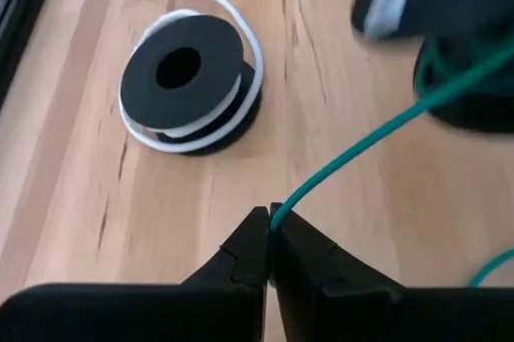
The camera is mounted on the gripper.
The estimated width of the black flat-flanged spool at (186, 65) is 65 millimetres.
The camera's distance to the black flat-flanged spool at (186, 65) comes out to 172 millimetres.
